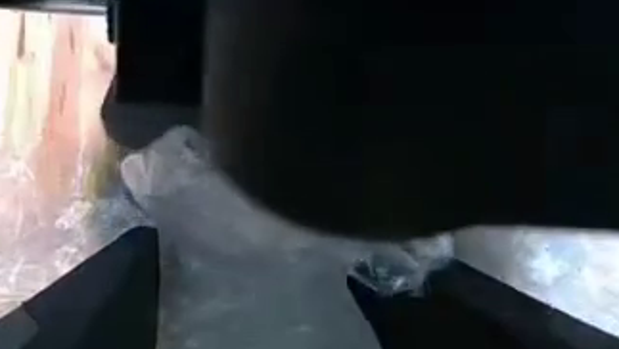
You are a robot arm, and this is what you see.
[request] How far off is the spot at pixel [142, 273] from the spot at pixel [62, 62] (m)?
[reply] 0.195
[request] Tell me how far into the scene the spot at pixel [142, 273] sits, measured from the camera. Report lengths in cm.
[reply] 8.7
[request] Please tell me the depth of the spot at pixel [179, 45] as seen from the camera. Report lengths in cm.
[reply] 8.1
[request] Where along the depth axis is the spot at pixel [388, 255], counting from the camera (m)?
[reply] 0.100
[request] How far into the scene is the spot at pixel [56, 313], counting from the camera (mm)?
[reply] 69
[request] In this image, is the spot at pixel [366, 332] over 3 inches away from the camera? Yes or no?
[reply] Yes
